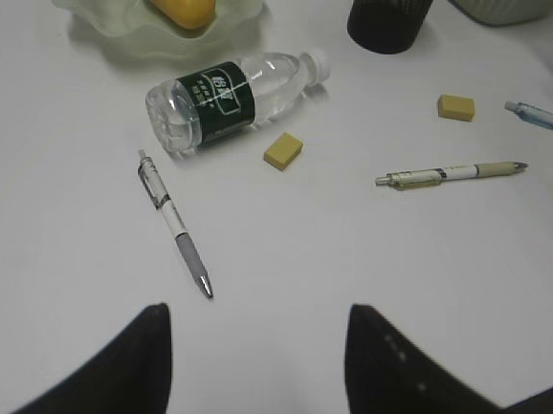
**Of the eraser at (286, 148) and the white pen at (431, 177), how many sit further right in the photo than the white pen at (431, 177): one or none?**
None.

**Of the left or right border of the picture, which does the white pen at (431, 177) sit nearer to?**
Right.

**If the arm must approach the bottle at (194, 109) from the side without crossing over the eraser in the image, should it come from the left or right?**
Left.

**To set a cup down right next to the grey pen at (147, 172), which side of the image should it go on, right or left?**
Left.

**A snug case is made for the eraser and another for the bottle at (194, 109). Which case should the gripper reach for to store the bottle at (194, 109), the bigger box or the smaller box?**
The bigger box.

